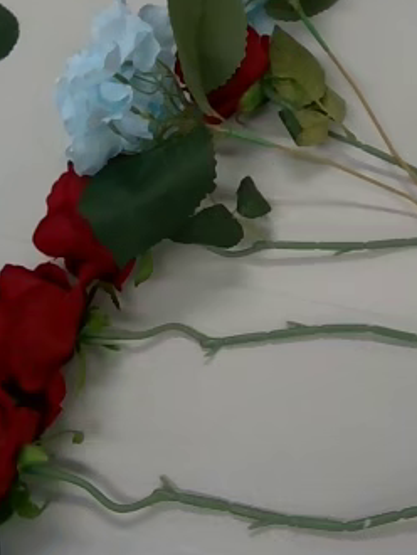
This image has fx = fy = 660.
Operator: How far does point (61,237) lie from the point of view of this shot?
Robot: 41.5 cm
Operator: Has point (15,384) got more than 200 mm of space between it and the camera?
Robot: Yes
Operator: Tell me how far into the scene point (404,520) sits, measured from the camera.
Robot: 38.5 cm
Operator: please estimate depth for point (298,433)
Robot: 41.0 cm
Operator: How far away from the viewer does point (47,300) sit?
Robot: 39.3 cm
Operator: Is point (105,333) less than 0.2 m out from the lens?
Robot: No
